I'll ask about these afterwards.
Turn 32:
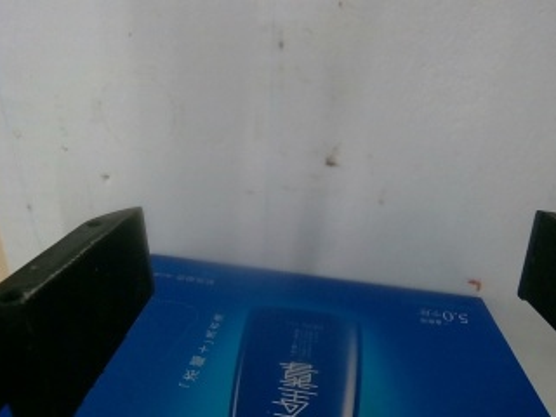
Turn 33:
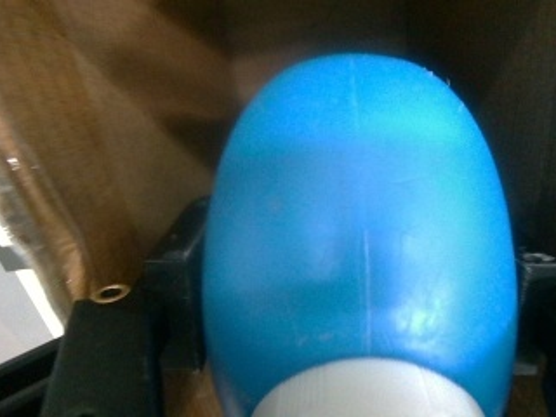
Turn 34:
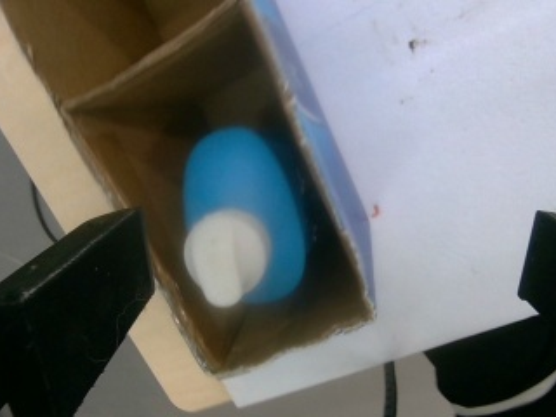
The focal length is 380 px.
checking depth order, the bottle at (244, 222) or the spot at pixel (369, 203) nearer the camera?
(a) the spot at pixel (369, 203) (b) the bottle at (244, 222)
b
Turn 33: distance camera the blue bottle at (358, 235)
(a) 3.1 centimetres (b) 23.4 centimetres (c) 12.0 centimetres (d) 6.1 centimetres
d
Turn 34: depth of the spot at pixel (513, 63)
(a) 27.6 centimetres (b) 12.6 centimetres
a
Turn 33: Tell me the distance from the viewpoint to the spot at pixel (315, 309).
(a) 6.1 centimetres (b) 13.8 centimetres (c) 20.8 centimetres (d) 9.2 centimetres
a
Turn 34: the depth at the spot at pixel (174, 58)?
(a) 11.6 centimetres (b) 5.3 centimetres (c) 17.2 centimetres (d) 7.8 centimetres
c
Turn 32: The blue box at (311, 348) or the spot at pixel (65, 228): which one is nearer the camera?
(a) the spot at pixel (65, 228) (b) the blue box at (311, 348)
b
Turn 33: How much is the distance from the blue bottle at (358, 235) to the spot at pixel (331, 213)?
0.6 centimetres
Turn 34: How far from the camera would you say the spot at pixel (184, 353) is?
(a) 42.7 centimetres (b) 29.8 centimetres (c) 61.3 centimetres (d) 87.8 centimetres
a
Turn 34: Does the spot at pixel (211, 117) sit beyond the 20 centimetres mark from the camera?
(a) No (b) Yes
b
